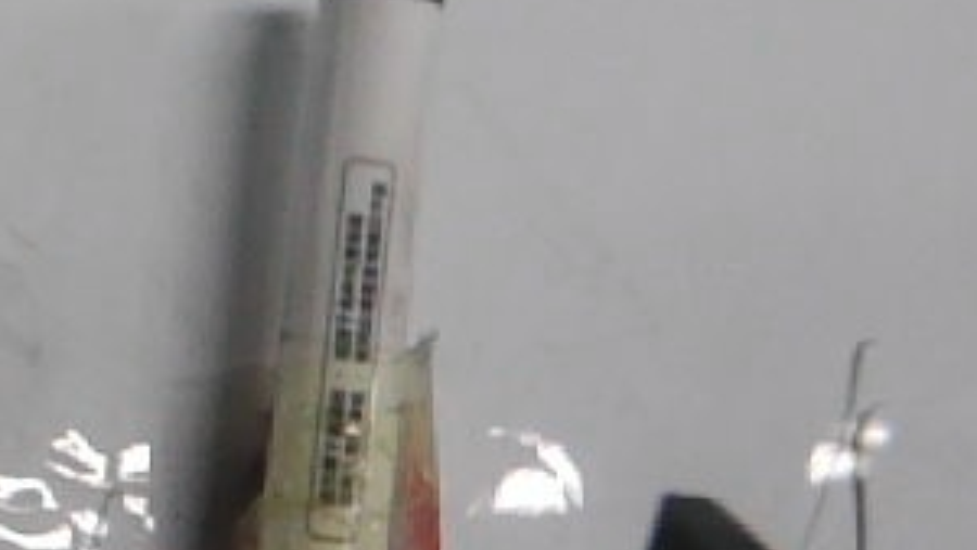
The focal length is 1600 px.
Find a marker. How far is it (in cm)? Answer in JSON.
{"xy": [324, 519], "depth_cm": 18.6}
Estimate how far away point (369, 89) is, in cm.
18.8
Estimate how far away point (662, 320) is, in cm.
23.0
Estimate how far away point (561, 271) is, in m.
0.22
